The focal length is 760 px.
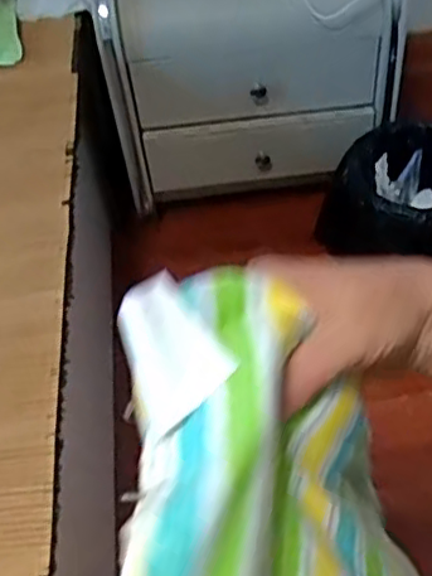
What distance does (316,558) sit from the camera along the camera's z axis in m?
0.321

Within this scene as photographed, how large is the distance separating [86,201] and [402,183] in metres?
0.550

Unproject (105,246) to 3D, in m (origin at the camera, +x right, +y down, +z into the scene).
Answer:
(-0.202, -0.076, 1.404)

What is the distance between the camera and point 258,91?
1.256 metres

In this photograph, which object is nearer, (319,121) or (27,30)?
(27,30)

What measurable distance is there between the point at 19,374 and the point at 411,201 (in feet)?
2.304

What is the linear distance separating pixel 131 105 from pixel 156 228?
252 mm

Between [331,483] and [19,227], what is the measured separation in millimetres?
646

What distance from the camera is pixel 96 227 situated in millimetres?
1386

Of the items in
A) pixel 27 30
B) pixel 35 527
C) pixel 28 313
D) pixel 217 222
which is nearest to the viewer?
pixel 35 527

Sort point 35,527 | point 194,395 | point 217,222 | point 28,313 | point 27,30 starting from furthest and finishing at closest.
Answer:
point 217,222
point 27,30
point 28,313
point 35,527
point 194,395

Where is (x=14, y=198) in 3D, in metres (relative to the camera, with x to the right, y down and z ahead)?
(-0.245, -0.109, 0.942)

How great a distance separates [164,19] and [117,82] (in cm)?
13.0

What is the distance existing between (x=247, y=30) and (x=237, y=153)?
0.717 ft

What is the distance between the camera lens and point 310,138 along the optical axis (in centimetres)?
132.5

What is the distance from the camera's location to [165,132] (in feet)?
4.311

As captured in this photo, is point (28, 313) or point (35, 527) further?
point (28, 313)

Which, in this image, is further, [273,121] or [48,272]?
[273,121]

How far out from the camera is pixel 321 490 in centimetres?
33.5

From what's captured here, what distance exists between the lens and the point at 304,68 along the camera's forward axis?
4.050ft

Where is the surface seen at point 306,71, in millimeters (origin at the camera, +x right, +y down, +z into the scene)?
(150, -357, 1237)

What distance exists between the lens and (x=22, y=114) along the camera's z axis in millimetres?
1077

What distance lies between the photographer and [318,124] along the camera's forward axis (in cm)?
130.7
